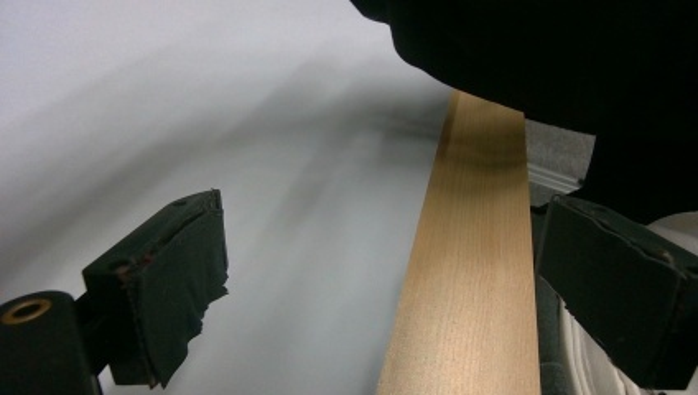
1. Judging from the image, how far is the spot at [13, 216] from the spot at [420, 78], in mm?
299 mm
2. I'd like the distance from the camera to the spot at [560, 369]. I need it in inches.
7.2 in
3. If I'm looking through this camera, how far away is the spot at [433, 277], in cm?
20.1 cm
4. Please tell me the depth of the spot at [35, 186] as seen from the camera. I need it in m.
0.184 m
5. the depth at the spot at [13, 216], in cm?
17.0 cm
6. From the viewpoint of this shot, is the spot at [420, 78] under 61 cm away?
yes
